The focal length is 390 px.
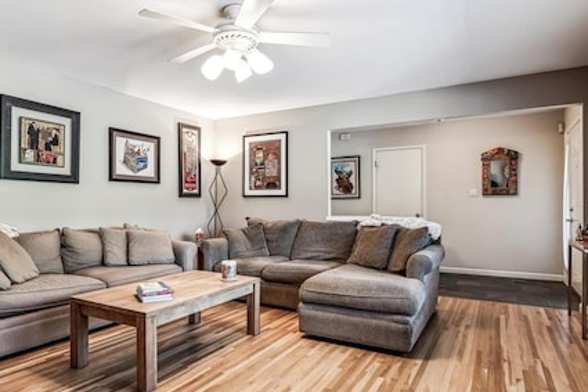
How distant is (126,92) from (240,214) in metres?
2.27

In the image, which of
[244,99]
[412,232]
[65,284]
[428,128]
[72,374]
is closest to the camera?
[72,374]

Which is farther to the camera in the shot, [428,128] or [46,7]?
[428,128]

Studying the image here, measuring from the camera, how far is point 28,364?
8.03ft

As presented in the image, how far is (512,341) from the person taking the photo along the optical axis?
10.3 feet

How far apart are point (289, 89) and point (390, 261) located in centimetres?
222

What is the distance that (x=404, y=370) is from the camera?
2.58 m

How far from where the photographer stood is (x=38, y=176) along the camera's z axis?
362 centimetres

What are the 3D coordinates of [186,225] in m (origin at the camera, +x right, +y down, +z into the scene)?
(-1.54, 0.42, 5.45)

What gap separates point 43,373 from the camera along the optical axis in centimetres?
233

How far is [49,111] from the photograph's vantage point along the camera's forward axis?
12.2 feet

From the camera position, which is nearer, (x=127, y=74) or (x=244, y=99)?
(x=127, y=74)

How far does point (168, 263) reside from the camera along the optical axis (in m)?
4.07

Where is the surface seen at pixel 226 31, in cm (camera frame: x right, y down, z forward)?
(-46, -109, 261)

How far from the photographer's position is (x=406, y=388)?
7.61 ft

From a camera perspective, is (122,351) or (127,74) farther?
(127,74)

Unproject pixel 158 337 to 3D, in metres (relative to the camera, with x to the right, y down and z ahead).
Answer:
(-1.09, 1.13, 3.03)

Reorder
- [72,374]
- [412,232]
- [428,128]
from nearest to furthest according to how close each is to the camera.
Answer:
[72,374], [412,232], [428,128]

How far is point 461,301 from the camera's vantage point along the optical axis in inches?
175

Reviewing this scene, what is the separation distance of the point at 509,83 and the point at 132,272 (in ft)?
13.8

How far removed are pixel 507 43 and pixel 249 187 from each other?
3.48 m

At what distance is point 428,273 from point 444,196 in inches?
128

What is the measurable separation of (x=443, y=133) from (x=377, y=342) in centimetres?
430
